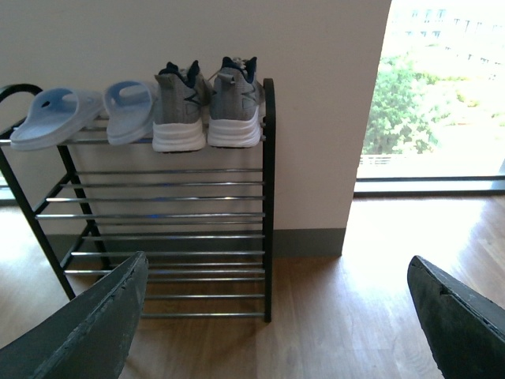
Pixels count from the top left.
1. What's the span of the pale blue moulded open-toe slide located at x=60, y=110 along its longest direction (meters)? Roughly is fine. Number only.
0.15
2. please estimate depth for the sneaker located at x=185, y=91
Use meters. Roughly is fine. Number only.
0.45
